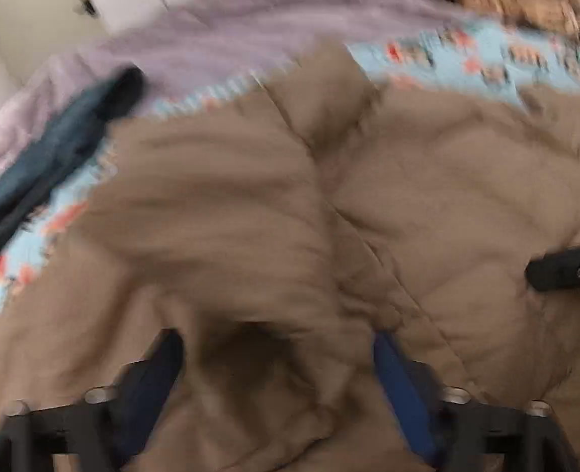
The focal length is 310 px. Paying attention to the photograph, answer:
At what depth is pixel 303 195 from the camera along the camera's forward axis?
0.179 metres

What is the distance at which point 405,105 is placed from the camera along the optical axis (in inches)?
9.05

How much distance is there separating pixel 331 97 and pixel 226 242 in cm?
14.3

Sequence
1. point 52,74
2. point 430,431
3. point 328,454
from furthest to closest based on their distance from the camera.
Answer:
1. point 52,74
2. point 328,454
3. point 430,431

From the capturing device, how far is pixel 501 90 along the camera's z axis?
296 millimetres

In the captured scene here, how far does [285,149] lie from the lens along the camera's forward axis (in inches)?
8.14

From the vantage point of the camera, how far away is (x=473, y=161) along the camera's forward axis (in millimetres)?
186

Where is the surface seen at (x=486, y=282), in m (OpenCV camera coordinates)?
(0.099, 0.022, 0.132)

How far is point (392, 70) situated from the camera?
0.344m

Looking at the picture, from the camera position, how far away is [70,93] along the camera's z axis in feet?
1.790

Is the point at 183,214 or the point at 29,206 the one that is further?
the point at 29,206

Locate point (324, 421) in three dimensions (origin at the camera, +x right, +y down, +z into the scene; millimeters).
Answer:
(15, 74, 109)

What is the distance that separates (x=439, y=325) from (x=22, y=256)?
41.0 cm

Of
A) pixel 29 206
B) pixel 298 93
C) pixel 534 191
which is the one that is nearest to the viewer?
pixel 534 191

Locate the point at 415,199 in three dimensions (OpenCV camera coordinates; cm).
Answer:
(7.2, -2.2, 16.8)

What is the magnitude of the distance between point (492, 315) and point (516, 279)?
0.026 metres

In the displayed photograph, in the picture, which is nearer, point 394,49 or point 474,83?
point 474,83

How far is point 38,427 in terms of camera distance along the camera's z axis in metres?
0.050

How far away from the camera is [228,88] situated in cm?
38.5

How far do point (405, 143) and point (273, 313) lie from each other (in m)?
0.154

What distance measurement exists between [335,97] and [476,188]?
124 millimetres

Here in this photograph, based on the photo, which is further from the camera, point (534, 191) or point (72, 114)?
point (72, 114)

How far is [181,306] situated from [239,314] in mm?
30
